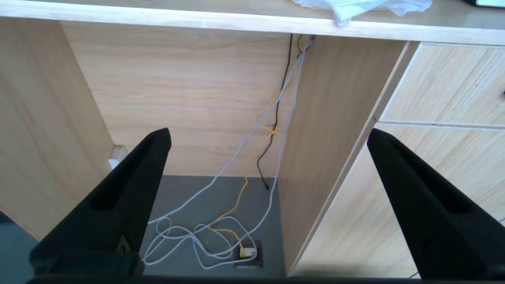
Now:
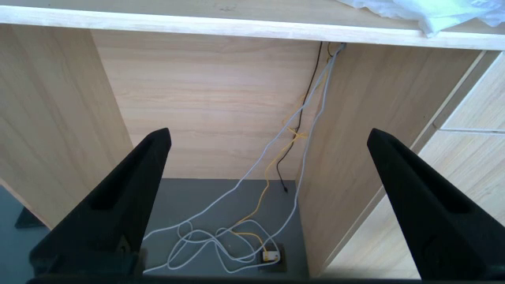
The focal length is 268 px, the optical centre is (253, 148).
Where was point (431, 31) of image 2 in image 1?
[339, 19]
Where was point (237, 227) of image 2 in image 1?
[215, 223]
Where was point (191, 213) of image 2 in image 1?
[171, 209]
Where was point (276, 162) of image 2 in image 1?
[255, 159]
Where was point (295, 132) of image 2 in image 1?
[271, 129]
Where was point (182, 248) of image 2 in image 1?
[160, 244]
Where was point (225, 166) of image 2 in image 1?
[206, 162]
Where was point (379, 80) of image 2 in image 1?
[337, 74]
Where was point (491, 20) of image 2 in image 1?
[397, 10]
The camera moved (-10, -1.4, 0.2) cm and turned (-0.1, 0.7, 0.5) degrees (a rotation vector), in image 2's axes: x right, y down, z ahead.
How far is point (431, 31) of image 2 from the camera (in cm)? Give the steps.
Same point in image 1: (339, 19)
Lens distortion: small
Without the rotation = (339, 19) rotated by (0.1, -0.7, -0.5) degrees = (334, 18)
Shift in x = 334 − 431 = -97 px
Pixels from centre = 334 − 253 = 81 px
Depth = (focal length × move right − pixels from centre × move ahead) / shift = (268 × (-10) − 81 × 0.2) / (-97) = (-2680 − 16.2) / (-97) = -2696.2 / (-97) = 27.8 cm
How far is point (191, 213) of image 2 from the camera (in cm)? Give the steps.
Same point in image 1: (171, 209)
Lens distortion: small
Without the rotation = (171, 209) rotated by (0.1, -0.7, -0.5) degrees = (168, 209)
Shift in x = 168 − 191 = -23 px
Pixels from centre = 168 − 253 = -85 px
Depth = (focal length × move right − pixels from centre × move ahead) / shift = (268 × (-10) − (-85) × 0.2) / (-23) = (-2680 − (-17)) / (-23) = -2663 / (-23) = 115.8 cm
